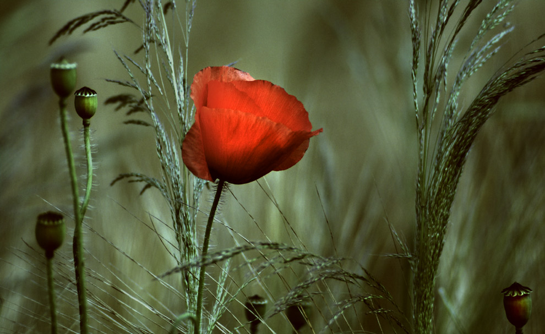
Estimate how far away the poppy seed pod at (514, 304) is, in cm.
249.0
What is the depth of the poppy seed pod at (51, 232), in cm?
239.4
